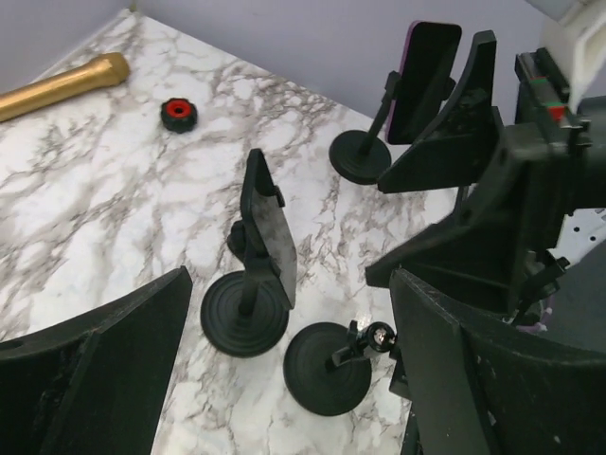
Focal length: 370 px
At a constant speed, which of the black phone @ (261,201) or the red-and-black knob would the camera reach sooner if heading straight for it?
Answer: The black phone
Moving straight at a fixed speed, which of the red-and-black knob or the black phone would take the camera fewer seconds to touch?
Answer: The black phone
